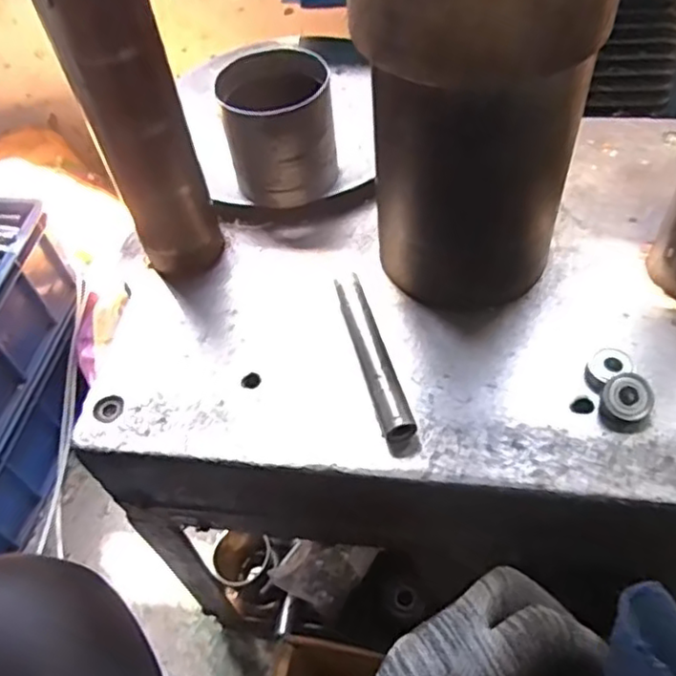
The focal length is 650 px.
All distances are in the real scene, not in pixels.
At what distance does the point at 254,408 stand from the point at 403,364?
0.107 m

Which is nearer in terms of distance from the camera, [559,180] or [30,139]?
[559,180]

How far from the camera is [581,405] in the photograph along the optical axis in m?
0.427

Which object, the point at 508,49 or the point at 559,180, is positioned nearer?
the point at 508,49

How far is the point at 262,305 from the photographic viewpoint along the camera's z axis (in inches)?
19.62

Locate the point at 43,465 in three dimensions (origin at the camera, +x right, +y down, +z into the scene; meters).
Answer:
(-0.404, 0.175, 0.894)

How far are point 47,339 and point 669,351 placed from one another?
0.754 meters

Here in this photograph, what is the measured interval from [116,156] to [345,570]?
0.493m

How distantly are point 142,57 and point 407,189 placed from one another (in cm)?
18.2

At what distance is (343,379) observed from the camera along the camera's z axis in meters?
0.450

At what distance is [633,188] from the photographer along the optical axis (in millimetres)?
546

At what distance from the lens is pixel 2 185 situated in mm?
967

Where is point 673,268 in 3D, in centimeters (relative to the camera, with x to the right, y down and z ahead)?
(23.5, -4.8, 45.7)

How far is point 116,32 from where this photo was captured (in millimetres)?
378

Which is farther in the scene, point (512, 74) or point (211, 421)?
point (211, 421)

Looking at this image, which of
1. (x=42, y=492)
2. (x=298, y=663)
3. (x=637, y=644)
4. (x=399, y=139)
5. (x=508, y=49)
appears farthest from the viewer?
(x=42, y=492)

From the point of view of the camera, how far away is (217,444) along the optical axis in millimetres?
431

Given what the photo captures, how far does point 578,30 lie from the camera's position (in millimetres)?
319

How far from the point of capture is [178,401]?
0.454 meters

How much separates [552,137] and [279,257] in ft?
0.756

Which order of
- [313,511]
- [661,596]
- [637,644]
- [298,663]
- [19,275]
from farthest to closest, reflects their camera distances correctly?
[19,275] > [298,663] > [313,511] > [661,596] > [637,644]

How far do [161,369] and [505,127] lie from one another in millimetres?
282

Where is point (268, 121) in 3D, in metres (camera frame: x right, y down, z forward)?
(-0.050, -0.158, 0.476)
